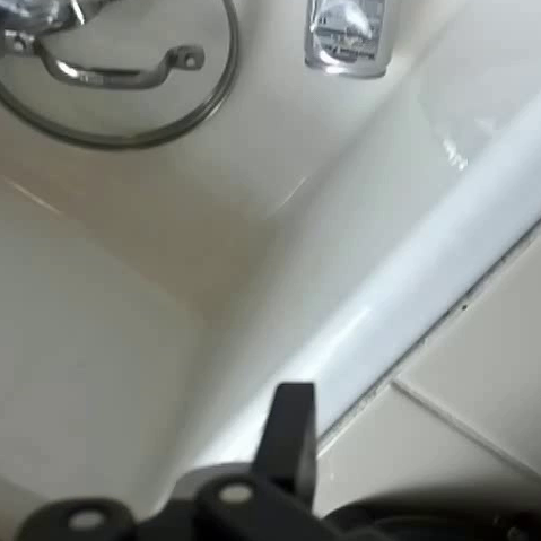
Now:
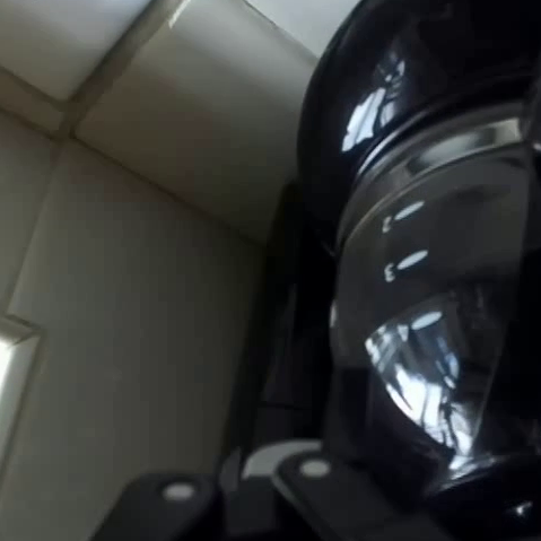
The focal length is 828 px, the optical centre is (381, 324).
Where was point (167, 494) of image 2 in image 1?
on the gripper
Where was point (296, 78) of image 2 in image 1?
out of view
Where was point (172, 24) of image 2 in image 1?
out of view
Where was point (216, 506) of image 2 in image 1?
on the gripper
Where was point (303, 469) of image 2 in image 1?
on the gripper
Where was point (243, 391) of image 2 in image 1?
out of view
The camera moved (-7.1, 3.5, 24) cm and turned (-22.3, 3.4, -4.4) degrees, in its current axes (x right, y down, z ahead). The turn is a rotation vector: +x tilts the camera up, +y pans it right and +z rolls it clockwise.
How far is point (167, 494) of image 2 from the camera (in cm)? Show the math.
Same point in image 1: it moves with the camera, so can't triangulate
Depth ≈ 11.2 cm
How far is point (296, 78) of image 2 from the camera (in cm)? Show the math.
Same point in image 1: out of view, so can't triangulate
Depth ≈ 27.6 cm
